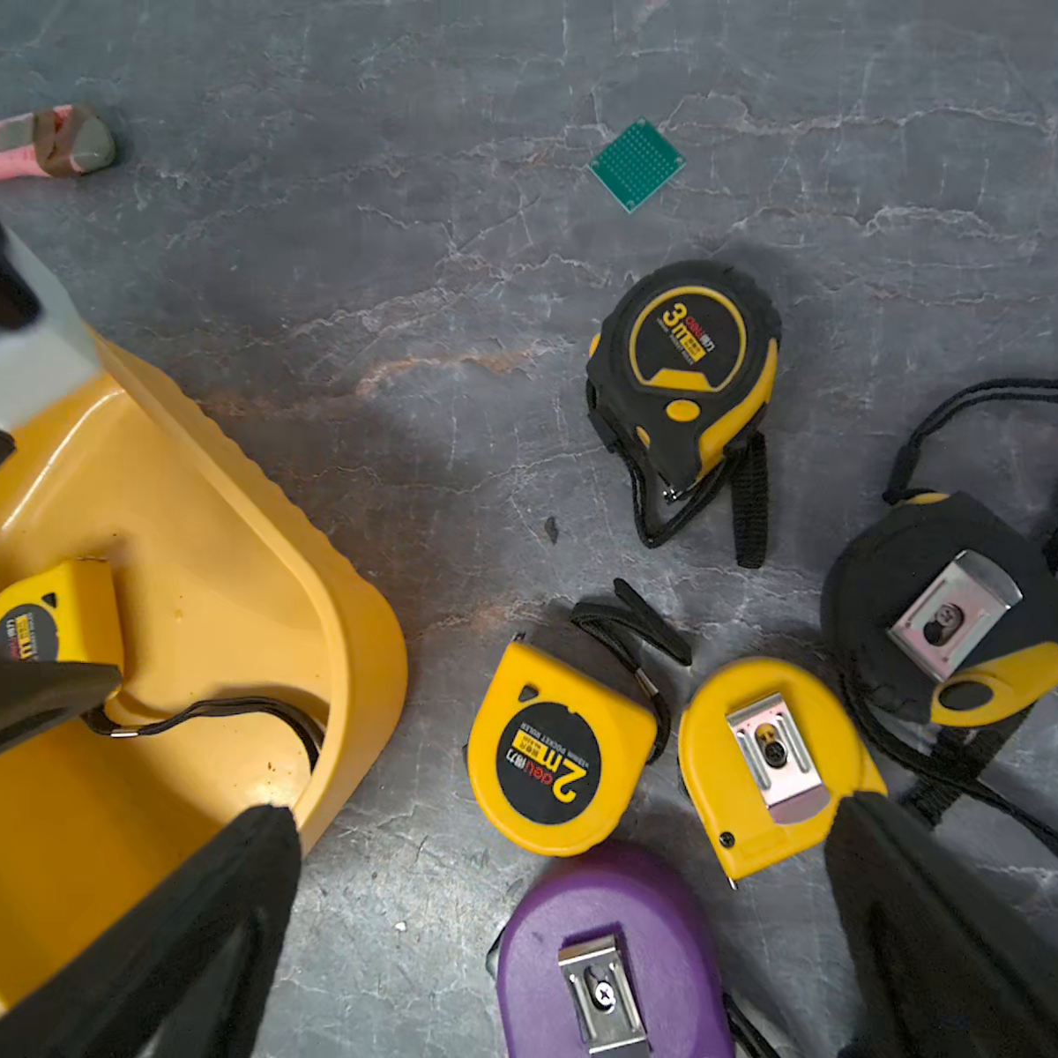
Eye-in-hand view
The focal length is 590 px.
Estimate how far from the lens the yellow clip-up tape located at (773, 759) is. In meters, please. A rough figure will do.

0.18 m

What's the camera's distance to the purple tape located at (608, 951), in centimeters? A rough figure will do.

18 cm

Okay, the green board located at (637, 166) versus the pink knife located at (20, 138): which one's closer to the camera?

the green board

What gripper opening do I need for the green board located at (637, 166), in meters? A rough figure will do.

0.03 m

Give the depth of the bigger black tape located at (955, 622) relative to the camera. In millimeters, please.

170 mm

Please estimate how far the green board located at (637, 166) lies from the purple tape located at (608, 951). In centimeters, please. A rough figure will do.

27 cm

